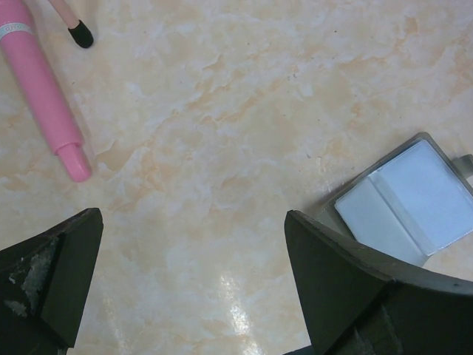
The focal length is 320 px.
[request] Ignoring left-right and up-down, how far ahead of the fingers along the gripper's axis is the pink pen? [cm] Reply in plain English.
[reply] Only counting the approach direction, the pink pen is forward of the fingertip plane by 25.6 cm.
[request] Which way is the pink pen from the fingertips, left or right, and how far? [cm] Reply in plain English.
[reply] The lateral offset of the pink pen from the gripper fingertips is 19.1 cm to the left.
